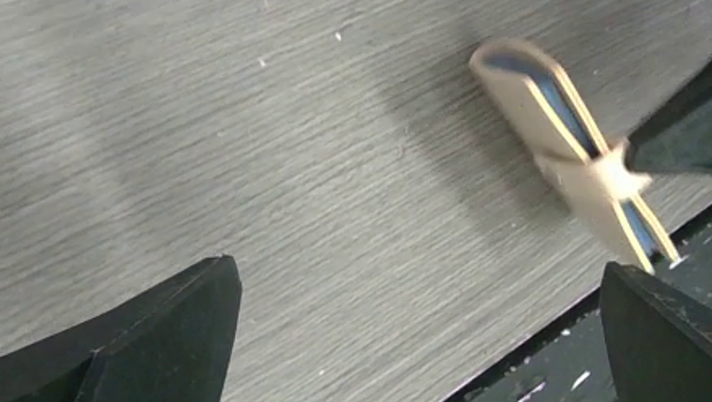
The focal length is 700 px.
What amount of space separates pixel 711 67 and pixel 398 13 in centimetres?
12.9

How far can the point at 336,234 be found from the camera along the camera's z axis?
297mm

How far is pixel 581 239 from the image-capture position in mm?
357

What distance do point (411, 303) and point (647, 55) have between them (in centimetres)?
19.0

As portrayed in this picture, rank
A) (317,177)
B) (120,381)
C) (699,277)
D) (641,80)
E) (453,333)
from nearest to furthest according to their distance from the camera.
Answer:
(120,381)
(317,177)
(453,333)
(641,80)
(699,277)

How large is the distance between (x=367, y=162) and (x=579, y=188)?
8.9 centimetres

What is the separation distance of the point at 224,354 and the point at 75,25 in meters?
0.155

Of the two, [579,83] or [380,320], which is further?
[579,83]

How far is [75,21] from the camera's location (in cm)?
25.0

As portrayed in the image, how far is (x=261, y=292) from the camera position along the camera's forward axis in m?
0.286

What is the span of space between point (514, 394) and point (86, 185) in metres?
0.221

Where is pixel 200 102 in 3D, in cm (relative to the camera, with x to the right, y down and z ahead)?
(-5.7, -3.7, 26.9)

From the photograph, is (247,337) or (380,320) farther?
(380,320)

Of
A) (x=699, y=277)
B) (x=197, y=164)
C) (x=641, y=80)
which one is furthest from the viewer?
(x=699, y=277)

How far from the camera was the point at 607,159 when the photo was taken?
0.258 m

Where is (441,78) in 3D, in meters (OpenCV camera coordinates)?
(0.039, -0.055, 0.312)

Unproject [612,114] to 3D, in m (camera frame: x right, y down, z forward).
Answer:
(0.136, -0.046, 0.358)

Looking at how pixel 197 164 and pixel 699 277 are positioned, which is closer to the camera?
pixel 197 164

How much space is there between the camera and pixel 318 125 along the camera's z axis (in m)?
0.290

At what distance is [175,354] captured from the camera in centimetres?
11.7

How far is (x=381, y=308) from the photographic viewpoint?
310 mm

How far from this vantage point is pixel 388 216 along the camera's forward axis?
0.307 metres
